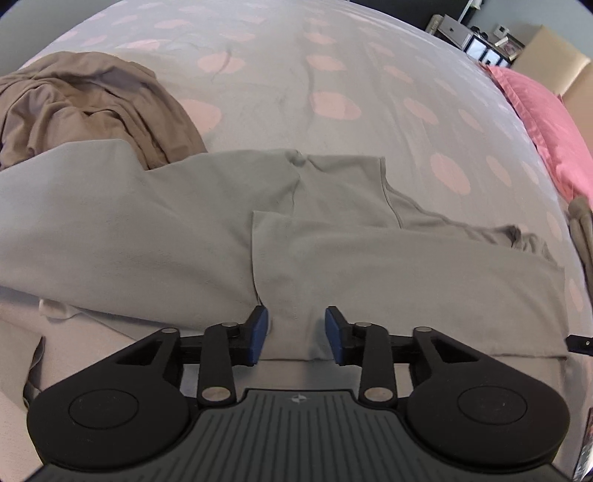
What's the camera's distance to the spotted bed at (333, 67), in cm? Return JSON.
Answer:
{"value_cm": 39.5}
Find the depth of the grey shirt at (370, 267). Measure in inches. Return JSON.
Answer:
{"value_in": 8.6}
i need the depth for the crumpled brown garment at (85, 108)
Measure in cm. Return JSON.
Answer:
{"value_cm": 16.1}
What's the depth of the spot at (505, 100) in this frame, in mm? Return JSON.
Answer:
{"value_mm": 758}
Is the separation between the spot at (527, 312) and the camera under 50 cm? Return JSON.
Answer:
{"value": true}
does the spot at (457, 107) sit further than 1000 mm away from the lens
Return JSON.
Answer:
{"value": false}
